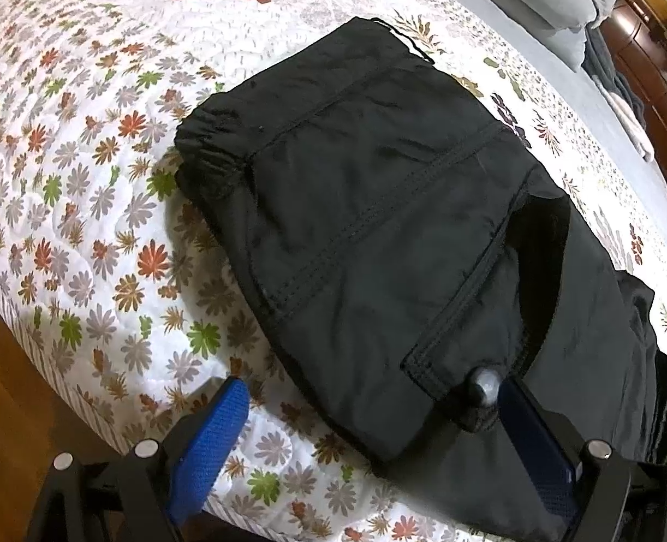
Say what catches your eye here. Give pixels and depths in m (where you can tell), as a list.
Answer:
- bed (71,218)
- black pants (371,218): 0.113 m
- small rounded toggle (482,391): 0.110 m

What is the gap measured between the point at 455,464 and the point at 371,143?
12.6cm

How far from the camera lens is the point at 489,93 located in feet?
1.060

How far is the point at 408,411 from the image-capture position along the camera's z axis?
10.7 centimetres

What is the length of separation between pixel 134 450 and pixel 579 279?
0.632 feet

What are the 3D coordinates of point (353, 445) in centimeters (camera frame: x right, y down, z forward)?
(0.6, 6.3, 11.0)

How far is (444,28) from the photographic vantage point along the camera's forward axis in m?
0.364

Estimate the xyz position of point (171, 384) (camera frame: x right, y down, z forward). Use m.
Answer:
(-0.062, 0.041, 0.111)

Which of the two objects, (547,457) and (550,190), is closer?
(547,457)

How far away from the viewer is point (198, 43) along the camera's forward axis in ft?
0.490

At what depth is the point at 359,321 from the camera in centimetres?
10.5

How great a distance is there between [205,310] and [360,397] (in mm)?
65

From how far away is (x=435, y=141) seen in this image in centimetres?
13.3

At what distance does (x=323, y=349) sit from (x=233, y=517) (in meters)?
0.083

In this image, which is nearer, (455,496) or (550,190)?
(455,496)

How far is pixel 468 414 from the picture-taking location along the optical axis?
0.112 meters

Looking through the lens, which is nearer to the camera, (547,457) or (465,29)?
(547,457)

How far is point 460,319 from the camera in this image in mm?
120
